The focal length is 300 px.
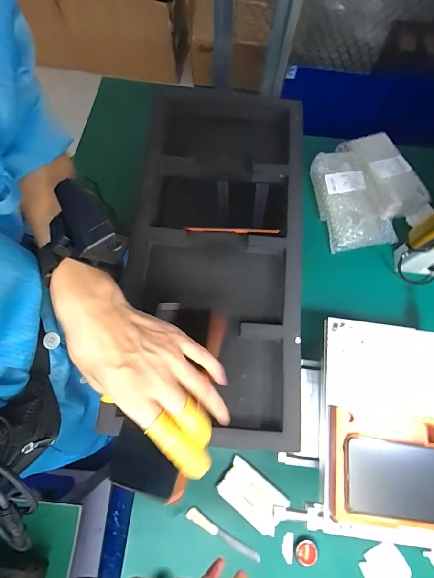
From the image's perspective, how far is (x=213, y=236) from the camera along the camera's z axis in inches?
16.30

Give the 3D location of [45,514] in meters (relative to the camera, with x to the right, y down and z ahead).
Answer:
(-0.328, 0.433, 0.584)

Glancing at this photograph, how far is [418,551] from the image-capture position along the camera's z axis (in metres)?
0.41

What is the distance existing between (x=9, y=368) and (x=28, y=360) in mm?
16

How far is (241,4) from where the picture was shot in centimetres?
56.5

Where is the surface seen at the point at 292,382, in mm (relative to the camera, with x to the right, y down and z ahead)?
(85, 105, 342)

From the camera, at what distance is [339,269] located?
0.54 m

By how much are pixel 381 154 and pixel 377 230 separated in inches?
5.80

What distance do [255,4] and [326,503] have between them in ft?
2.58

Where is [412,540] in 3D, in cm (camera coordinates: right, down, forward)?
(20.8, 26.8, 32.4)

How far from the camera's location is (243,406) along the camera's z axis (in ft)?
1.15

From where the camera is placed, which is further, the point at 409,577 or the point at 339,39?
the point at 339,39

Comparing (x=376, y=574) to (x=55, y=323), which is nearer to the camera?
(x=55, y=323)

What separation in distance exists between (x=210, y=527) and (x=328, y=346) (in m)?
0.30

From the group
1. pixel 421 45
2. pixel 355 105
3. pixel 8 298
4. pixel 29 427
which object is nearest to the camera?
pixel 8 298

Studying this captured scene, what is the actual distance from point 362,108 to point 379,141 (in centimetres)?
19.1

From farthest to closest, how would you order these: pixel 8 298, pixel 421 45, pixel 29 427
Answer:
pixel 421 45
pixel 29 427
pixel 8 298

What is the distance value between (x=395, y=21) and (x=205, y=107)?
36.62 inches

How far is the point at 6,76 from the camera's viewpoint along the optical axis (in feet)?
0.68

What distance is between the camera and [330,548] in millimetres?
420

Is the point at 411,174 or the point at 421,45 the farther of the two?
the point at 421,45

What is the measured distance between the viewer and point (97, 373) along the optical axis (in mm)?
233

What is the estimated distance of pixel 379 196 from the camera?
1.738ft
